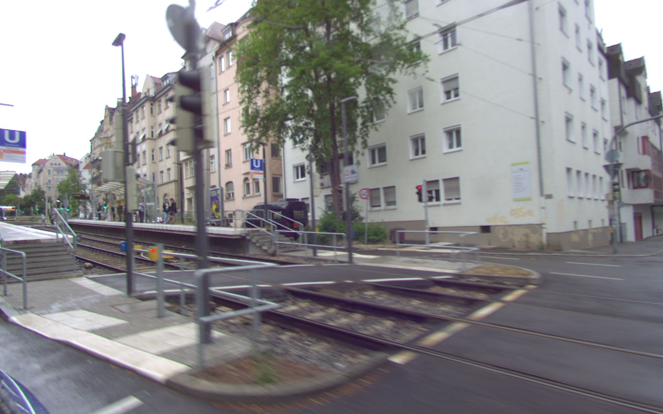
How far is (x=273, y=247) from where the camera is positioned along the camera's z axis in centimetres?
1591

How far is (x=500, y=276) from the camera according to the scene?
8.69 meters

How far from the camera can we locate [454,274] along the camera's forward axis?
9325mm

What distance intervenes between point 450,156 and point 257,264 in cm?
1273

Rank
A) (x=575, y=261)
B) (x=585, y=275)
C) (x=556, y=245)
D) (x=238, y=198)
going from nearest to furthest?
1. (x=585, y=275)
2. (x=575, y=261)
3. (x=556, y=245)
4. (x=238, y=198)

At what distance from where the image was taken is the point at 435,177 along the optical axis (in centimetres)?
2168

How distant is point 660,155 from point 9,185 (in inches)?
2304

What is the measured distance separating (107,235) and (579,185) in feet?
116

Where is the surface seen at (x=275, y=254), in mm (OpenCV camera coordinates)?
(-2242, 1851, 14995)

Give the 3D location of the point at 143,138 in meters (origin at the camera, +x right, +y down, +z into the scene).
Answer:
(-27.32, -9.63, 54.28)

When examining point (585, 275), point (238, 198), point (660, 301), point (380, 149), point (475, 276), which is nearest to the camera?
point (660, 301)

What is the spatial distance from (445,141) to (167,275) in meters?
16.5

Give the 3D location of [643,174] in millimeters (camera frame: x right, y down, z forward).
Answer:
(25811, -2630, 31825)

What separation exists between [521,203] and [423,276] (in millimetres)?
11347

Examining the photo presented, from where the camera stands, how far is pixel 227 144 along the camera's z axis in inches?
1540

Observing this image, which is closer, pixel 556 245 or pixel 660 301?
pixel 660 301

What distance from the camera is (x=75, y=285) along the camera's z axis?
360 inches

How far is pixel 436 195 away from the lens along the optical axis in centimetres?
2184

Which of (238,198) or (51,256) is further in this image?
(238,198)

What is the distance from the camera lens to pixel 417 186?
22.6 meters

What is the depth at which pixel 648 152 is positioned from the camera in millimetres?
32162

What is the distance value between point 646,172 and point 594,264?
84.8ft
